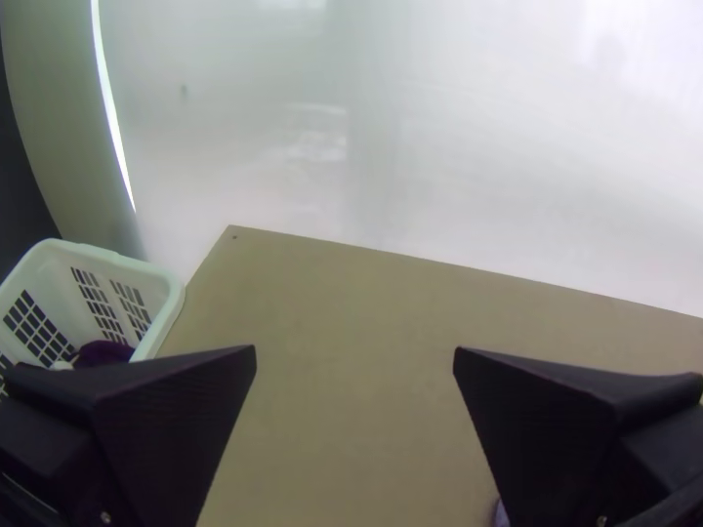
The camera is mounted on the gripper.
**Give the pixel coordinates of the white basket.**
x=167, y=318

